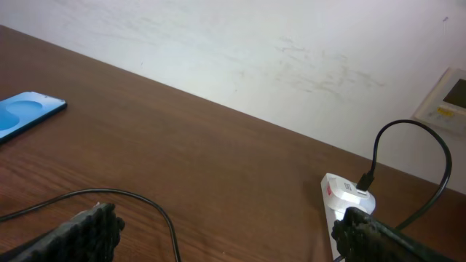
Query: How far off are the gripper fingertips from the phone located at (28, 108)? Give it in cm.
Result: 44.2
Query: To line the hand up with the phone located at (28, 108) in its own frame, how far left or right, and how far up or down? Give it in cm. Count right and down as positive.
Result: [-33.2, 5.4]
